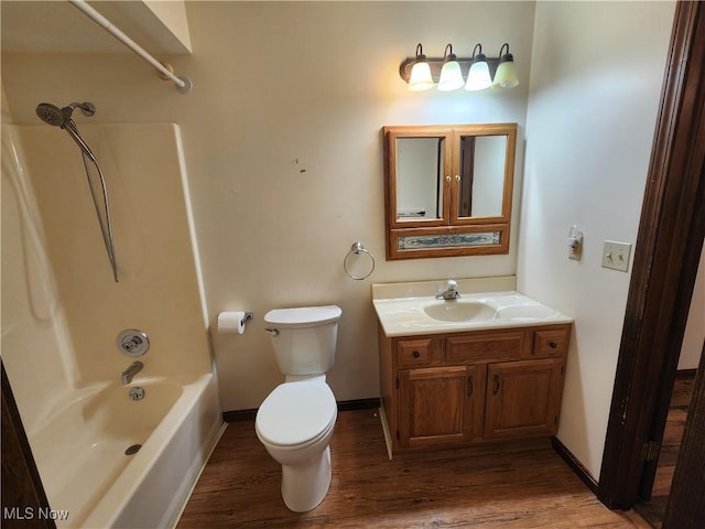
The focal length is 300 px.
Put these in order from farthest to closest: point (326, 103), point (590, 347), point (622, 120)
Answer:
point (326, 103)
point (590, 347)
point (622, 120)

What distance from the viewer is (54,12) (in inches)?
48.7

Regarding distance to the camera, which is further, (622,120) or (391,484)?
(391,484)

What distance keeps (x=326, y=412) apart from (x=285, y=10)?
79.9 inches

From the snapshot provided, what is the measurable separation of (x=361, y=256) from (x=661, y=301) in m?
1.35

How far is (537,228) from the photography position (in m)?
1.75

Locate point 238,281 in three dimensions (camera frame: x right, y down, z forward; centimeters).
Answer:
(-70, 10, 186)

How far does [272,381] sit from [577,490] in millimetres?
1739

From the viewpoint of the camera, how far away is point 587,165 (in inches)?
53.6

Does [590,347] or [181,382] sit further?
[181,382]

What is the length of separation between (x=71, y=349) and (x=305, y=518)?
161 centimetres

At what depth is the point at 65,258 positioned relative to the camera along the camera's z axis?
1673 mm

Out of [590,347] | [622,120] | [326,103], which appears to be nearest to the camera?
[622,120]

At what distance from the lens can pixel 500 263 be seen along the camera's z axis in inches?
77.7

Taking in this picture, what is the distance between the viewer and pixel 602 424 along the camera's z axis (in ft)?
4.56

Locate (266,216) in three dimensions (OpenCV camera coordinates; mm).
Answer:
(-508, -282, 1788)

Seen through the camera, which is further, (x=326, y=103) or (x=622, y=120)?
(x=326, y=103)

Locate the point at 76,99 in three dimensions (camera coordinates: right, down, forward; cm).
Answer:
(-142, -85, 156)

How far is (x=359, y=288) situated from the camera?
1.93 meters

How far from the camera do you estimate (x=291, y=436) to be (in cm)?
128

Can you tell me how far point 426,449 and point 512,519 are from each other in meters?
0.45

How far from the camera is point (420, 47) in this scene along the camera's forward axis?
62.1 inches

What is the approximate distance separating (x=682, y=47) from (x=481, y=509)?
6.39 feet
